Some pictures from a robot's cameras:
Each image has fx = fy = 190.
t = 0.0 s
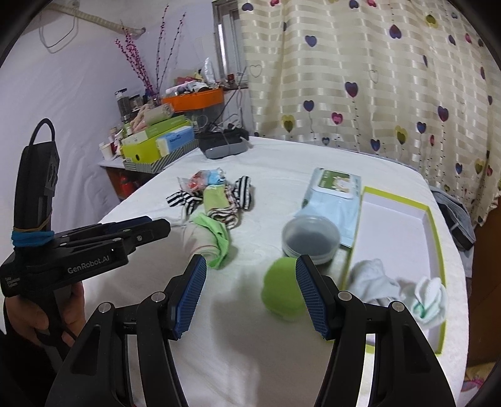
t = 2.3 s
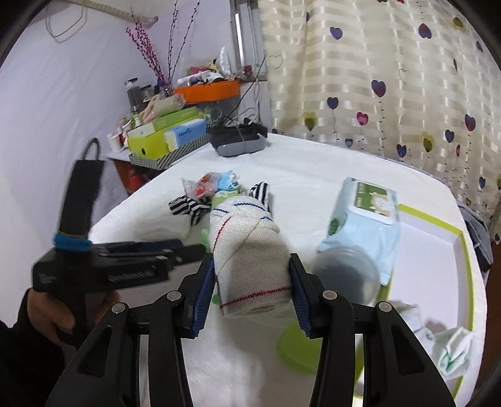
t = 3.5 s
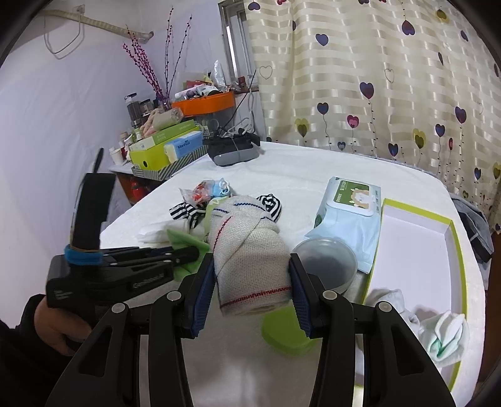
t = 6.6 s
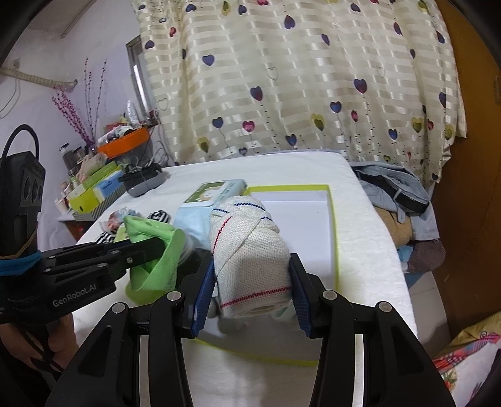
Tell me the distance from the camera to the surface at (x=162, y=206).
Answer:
18.1 in.
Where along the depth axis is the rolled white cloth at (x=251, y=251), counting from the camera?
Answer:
3.9 in.
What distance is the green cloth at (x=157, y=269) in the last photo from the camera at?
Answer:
4.9 in.
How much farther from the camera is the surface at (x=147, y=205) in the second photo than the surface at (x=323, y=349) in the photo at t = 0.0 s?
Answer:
8.3 in.
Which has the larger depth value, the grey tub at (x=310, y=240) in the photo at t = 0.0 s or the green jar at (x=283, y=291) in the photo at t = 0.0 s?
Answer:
The grey tub.
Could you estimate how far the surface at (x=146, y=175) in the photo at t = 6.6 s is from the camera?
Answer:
22.1 in.
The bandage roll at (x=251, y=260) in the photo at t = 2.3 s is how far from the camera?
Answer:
4.0 in.
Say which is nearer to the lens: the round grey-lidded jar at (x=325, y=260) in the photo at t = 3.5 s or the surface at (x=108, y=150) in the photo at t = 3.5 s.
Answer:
The round grey-lidded jar at (x=325, y=260) in the photo at t = 3.5 s.
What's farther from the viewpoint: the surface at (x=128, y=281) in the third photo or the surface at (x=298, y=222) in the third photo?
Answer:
The surface at (x=298, y=222) in the third photo.
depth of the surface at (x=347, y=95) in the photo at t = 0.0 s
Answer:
22.7 in.
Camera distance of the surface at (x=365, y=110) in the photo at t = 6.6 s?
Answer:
24.0 in.
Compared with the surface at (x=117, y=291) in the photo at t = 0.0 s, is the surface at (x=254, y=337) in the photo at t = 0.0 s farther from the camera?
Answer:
No.
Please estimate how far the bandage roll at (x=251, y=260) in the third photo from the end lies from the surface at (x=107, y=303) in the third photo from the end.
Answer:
5.4 in.
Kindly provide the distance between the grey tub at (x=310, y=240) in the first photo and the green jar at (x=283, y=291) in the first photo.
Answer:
2.8 in.
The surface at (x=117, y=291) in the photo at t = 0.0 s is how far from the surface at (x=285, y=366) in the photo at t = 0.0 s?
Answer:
10.0 in.
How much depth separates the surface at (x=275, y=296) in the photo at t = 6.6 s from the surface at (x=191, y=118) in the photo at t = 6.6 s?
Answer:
24.1 in.
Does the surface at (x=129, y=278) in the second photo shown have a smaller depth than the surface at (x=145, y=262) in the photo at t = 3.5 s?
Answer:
Yes.
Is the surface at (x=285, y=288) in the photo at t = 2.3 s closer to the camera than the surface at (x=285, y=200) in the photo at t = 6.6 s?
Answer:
Yes.
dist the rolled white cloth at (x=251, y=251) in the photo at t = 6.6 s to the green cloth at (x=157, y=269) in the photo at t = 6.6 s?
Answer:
2.9 in.
